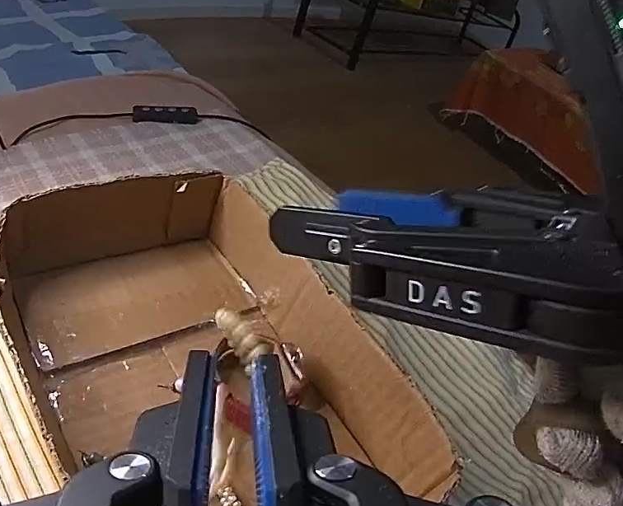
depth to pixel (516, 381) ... 0.39 m
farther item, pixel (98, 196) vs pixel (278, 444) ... pixel (98, 196)
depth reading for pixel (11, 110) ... 0.44 m
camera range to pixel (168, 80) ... 0.59 m
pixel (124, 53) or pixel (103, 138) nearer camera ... pixel (103, 138)
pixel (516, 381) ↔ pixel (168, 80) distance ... 0.51 m
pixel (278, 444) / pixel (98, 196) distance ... 0.26 m
